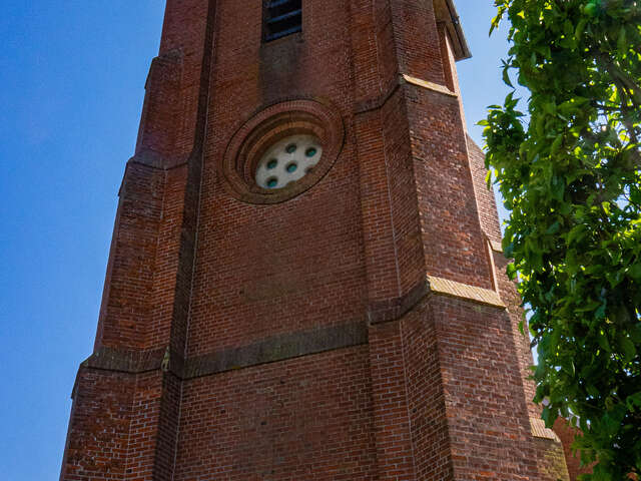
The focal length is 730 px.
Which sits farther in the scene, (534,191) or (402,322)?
(402,322)

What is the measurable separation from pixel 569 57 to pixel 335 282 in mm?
5416

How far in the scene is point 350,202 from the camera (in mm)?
11250

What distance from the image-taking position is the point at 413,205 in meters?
10.0

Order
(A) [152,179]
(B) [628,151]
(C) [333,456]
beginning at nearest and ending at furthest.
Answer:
(B) [628,151], (C) [333,456], (A) [152,179]

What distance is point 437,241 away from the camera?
9617 mm

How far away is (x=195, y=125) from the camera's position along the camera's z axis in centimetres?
1345

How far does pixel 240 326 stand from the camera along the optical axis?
35.1ft

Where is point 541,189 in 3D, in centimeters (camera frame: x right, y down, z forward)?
(167, -38, 552)

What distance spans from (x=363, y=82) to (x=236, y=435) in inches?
247

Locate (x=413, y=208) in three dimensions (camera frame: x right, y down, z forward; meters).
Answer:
(1.27, -0.43, 9.98)

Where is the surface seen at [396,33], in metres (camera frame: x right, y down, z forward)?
(1.31, -3.57, 12.55)

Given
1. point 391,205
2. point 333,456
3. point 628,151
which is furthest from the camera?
point 391,205

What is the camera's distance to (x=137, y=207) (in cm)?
1215

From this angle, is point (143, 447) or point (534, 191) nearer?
point (534, 191)

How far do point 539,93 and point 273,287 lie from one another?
586cm

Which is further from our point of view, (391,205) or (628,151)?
(391,205)

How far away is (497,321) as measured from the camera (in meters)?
9.02

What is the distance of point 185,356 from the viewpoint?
1070cm

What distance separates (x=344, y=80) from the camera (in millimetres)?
12984

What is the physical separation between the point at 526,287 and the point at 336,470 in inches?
155

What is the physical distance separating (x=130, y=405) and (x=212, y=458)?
1382 millimetres

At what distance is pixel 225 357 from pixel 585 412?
6250 millimetres
